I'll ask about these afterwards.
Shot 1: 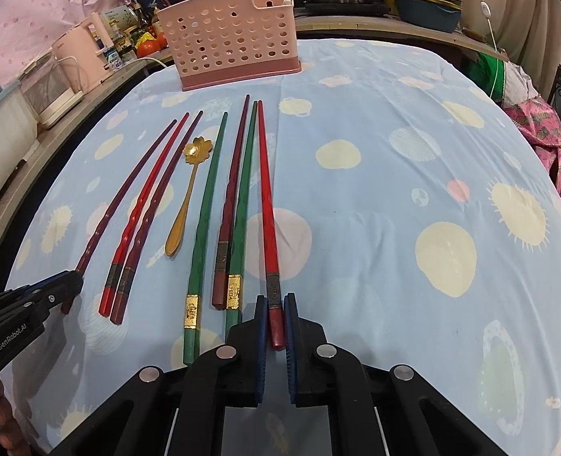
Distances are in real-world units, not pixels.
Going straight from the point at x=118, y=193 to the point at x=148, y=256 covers 4 in.
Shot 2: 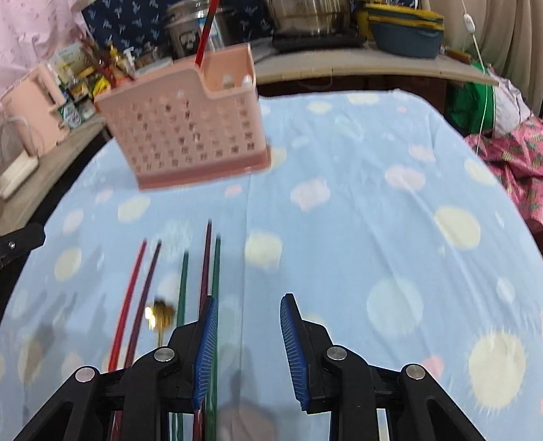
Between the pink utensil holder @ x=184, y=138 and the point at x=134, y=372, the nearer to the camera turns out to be the point at x=134, y=372.
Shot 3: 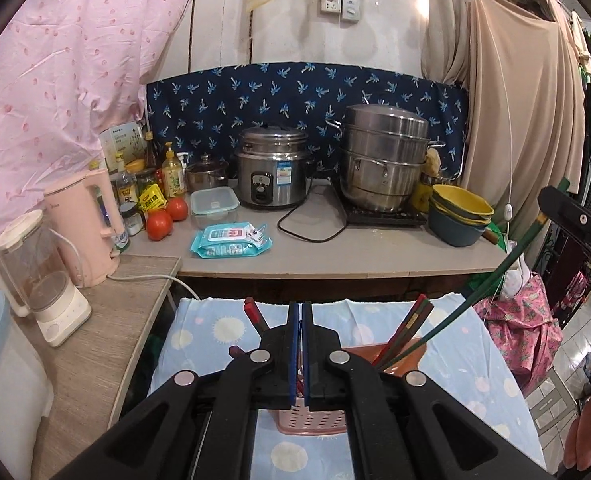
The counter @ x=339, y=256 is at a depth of 24 in.
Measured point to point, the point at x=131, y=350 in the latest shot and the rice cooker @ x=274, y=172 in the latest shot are 24 in apart.
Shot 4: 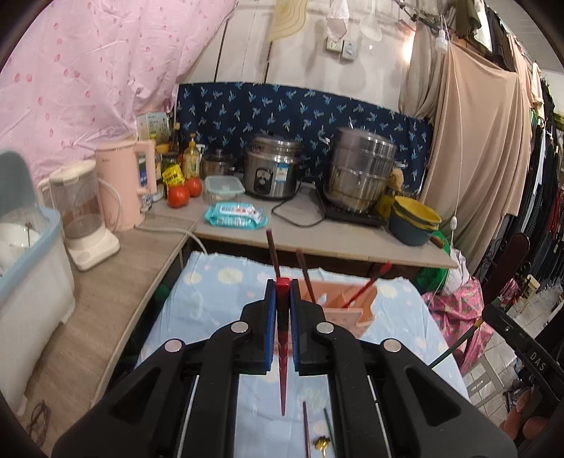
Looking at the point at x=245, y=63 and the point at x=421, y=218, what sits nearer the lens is the point at x=421, y=218.
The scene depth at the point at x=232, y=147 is 43 in.
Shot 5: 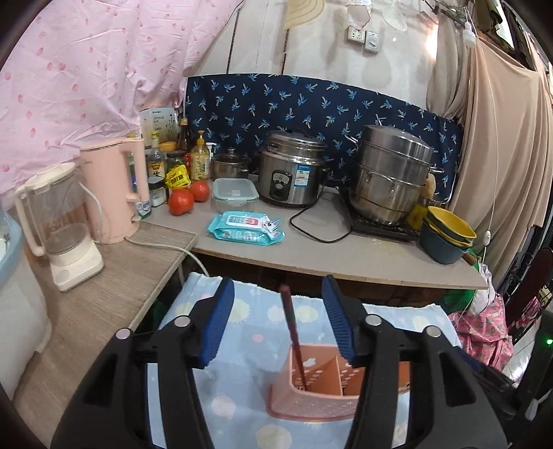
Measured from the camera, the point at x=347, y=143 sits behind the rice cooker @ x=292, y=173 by 8 in.
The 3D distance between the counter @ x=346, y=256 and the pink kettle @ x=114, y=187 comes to 24 in.
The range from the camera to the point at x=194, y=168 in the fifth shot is 32 in.
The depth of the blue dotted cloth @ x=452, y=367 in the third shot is 14 in.
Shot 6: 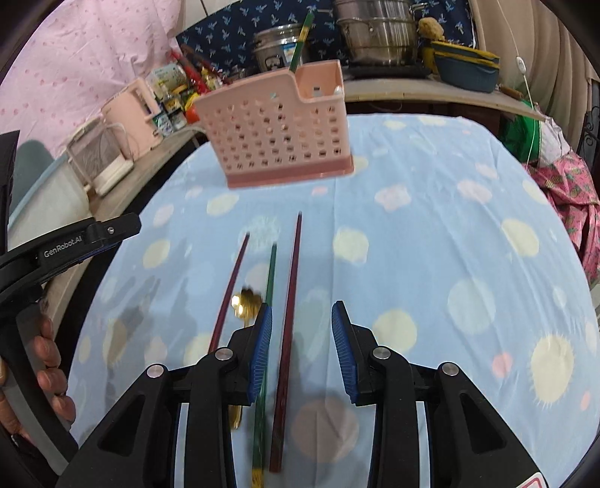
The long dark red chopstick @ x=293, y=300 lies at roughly 7 in from the camera.
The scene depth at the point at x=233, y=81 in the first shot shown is 12 in.
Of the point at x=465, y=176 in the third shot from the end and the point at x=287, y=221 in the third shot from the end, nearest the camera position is the point at x=287, y=221 in the third shot from the end.
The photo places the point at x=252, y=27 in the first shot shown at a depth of 10 in.
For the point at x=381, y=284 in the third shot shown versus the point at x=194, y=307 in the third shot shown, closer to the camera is the point at x=194, y=307 in the third shot shown.
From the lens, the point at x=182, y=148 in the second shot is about 11 in away.
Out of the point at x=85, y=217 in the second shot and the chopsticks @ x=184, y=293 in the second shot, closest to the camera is the chopsticks @ x=184, y=293 in the second shot.
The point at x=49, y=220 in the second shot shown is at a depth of 14 in.
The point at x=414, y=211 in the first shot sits 6 in from the camera.
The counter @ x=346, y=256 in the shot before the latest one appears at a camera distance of 23 in.
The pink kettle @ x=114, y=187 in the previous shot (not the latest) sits 15 in from the camera.
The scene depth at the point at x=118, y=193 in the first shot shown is 8 in.
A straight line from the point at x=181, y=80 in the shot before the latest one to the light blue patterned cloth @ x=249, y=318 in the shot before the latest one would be 42 in long.
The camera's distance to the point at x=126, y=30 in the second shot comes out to 34 in.
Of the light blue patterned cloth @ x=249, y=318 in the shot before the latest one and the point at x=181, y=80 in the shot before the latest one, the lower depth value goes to the light blue patterned cloth @ x=249, y=318 in the shot before the latest one.
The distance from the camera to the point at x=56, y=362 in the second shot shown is 7 in.
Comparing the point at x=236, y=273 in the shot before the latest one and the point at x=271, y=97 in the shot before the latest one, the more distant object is the point at x=271, y=97 in the shot before the latest one.
